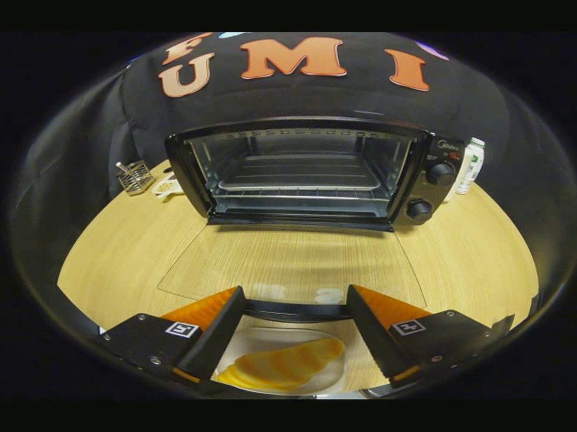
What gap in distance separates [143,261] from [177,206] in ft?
0.57

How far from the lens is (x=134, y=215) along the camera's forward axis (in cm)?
39.8

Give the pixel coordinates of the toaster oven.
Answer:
(303, 174)

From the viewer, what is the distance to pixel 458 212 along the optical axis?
0.938 feet

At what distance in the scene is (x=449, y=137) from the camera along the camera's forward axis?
13.2cm

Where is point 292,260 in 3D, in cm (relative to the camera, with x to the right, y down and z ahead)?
(0.5, 6.6, 25.3)

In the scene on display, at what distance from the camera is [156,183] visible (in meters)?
0.53

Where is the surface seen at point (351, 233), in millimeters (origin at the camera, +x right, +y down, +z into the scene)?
(93, 30, 280)

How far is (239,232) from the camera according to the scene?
305mm

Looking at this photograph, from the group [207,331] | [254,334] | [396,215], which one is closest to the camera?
[207,331]

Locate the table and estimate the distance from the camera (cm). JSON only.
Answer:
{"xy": [128, 252], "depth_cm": 29.1}

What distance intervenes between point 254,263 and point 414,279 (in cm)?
21.4

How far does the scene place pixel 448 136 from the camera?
5.24 inches

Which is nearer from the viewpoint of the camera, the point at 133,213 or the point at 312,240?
the point at 312,240

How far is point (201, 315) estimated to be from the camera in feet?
0.31

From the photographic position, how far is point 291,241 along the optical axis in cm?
27.9

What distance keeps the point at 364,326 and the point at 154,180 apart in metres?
0.72

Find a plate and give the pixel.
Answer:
(336, 381)

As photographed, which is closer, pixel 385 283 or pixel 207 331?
pixel 207 331

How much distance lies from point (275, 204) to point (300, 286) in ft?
0.46
